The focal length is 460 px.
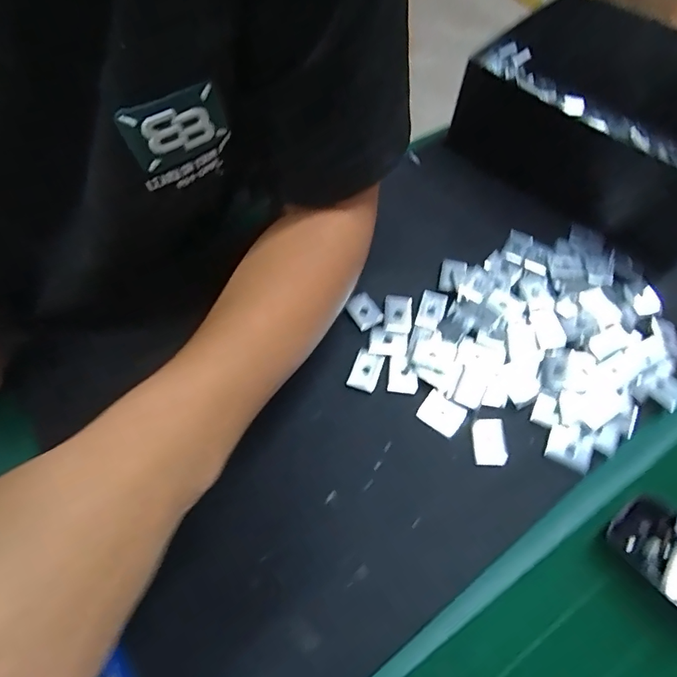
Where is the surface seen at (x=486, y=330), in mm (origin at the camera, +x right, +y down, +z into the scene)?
(106, -6, 328)

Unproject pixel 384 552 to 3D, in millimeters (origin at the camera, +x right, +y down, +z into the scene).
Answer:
(27, 125, 266)

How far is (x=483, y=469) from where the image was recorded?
0.962ft

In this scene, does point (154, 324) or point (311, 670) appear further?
point (154, 324)

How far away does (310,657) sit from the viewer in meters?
0.238

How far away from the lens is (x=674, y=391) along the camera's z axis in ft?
1.036

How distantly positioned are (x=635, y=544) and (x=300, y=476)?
0.208m

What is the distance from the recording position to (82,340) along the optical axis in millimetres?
298

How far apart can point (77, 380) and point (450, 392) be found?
248 mm

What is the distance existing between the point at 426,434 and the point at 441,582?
0.086 metres

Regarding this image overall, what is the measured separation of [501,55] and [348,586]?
457 millimetres

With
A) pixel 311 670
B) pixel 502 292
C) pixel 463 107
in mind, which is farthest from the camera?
pixel 463 107

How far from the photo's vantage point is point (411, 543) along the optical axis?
27.0cm

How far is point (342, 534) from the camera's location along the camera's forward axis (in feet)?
0.885

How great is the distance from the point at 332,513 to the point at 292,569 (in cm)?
3.8

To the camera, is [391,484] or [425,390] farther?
[425,390]

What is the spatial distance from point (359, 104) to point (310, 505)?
0.743 feet

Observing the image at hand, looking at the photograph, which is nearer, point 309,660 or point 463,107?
point 309,660

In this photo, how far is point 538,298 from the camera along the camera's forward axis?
343 mm

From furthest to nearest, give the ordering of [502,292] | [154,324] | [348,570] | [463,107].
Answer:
[463,107]
[502,292]
[154,324]
[348,570]

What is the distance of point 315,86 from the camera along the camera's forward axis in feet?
0.704

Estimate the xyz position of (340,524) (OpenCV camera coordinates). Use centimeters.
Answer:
(0.1, 11.1, 27.2)

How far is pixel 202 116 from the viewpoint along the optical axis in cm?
20.5
